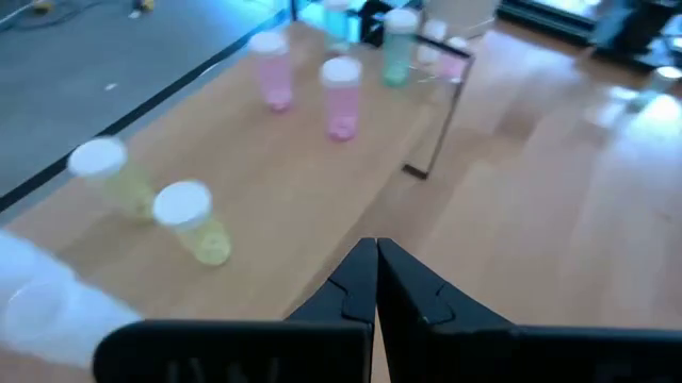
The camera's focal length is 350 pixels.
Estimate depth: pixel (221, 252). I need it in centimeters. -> 21.7cm
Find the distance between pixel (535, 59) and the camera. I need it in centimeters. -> 59.3cm
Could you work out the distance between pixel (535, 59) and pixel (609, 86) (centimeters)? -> 12.2cm
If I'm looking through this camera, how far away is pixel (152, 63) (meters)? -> 1.919m
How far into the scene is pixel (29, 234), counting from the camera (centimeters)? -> 23.1cm
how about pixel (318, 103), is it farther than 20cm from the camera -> yes
